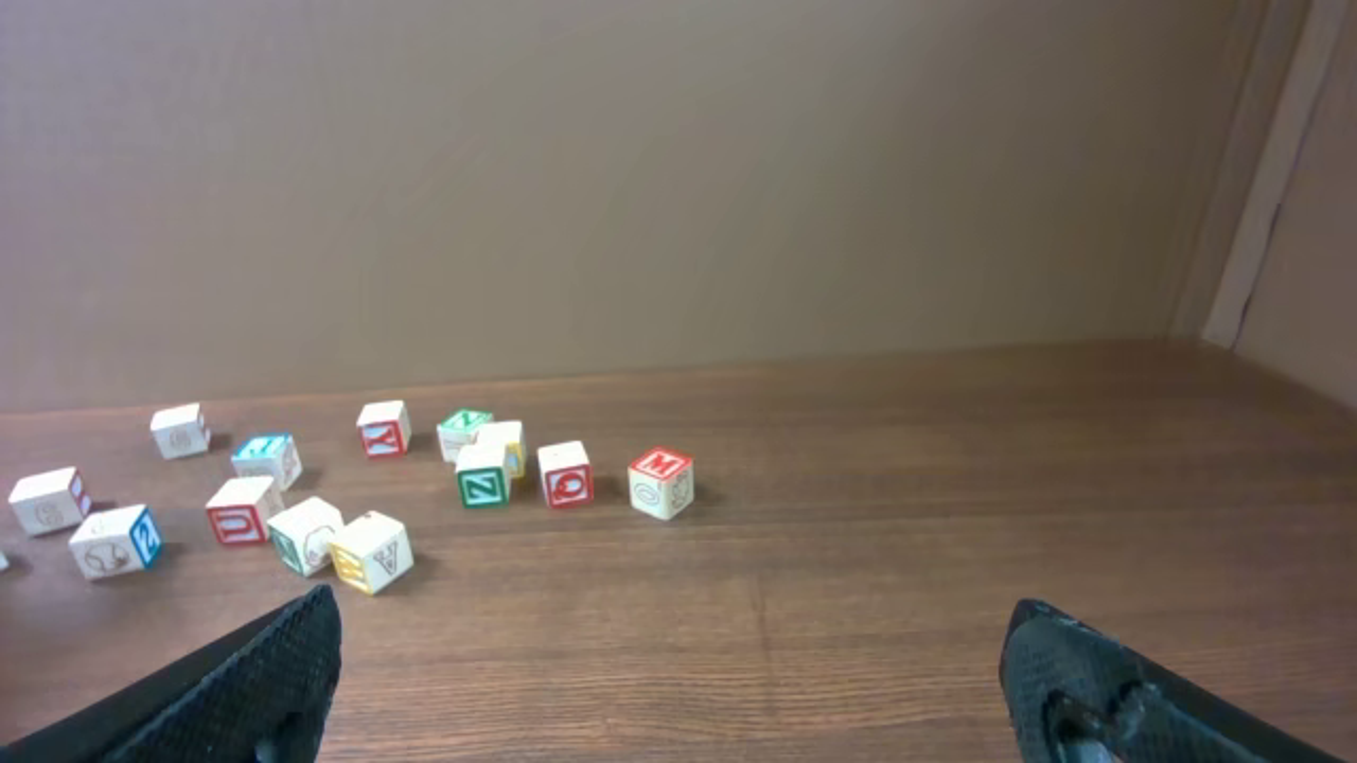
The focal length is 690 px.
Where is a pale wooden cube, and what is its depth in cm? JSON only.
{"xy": [49, 499], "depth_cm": 43.6}
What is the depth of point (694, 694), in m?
0.306
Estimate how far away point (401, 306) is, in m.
0.601
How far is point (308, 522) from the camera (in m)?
0.392
